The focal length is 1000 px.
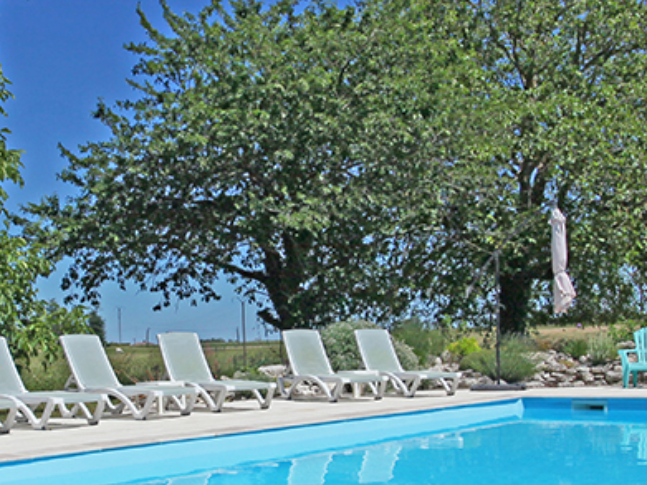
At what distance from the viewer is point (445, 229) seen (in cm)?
1917

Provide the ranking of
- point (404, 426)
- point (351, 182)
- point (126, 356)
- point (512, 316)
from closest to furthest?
point (404, 426), point (126, 356), point (351, 182), point (512, 316)

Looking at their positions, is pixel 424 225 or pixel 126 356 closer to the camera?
pixel 126 356

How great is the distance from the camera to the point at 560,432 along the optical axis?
35.3 feet

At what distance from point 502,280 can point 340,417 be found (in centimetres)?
1147

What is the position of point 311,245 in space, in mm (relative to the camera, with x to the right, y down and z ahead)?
(-206, 82, 17463)

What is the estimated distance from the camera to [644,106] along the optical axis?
2030 centimetres

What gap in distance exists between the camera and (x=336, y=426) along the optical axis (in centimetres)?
996

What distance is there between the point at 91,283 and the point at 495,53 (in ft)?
31.7

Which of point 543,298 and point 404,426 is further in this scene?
point 543,298

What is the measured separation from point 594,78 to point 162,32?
363 inches

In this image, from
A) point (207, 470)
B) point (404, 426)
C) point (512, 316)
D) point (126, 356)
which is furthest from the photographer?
point (512, 316)

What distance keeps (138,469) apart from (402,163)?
33.5 ft

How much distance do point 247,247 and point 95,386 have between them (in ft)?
25.5

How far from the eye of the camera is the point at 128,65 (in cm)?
1786

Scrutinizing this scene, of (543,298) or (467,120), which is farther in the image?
(543,298)

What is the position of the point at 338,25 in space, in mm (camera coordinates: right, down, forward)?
(239, -3639, 17436)

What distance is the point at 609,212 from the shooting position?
1987 cm

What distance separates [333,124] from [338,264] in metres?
2.68

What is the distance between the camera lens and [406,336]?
16.2 m

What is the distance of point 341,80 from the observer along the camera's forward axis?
16.8m

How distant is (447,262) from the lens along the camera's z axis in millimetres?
19733

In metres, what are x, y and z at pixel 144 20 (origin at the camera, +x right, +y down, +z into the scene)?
(-3.13, -3.84, 17.77)
